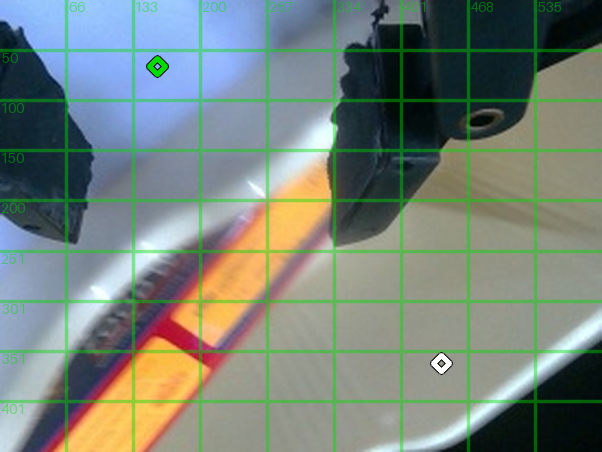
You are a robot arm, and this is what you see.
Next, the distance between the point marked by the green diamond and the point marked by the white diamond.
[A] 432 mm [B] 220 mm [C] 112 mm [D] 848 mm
[B] 220 mm
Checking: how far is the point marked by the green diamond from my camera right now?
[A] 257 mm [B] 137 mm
[A] 257 mm
